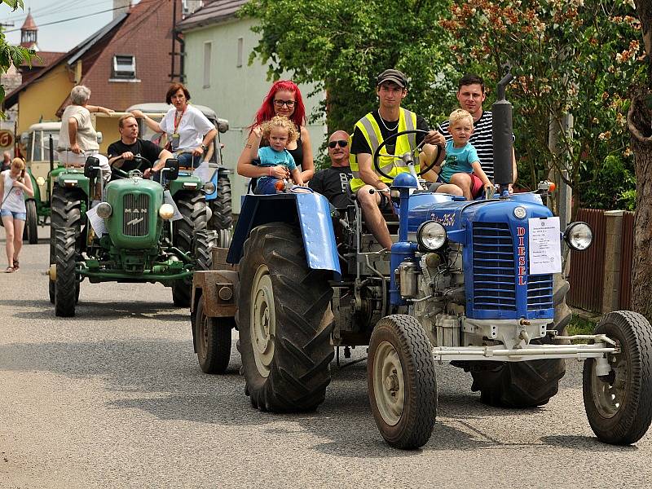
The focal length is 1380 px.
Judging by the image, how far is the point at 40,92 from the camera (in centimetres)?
7731

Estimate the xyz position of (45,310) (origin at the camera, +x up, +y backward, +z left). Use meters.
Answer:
(-0.72, -15.11, 3.08)

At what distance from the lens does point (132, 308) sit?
15648 mm

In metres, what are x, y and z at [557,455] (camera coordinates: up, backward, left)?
(-1.12, -7.29, -1.23)

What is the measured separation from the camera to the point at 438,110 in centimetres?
2506

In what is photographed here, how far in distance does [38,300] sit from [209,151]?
2790 millimetres

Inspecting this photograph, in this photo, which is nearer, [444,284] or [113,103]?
[444,284]

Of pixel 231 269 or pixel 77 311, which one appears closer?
pixel 231 269

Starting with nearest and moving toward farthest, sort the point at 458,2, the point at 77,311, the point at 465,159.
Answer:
1. the point at 465,159
2. the point at 77,311
3. the point at 458,2

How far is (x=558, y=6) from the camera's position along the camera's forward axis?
1562 cm

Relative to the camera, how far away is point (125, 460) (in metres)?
7.14

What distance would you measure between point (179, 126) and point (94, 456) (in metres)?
9.08

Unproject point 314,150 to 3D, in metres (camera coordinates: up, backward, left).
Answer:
(3.03, -44.34, 0.35)

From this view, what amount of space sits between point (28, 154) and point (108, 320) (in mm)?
20253

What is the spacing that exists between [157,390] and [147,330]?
3812 mm

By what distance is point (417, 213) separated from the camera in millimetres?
8391

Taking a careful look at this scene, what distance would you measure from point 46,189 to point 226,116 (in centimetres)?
2172

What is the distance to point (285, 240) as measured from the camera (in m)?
8.83

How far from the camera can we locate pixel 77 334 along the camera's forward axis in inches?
507

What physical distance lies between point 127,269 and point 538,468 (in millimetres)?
8527

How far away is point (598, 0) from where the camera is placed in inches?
606

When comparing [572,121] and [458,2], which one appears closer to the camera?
[572,121]

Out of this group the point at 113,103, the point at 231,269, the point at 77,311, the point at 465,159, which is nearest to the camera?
the point at 465,159
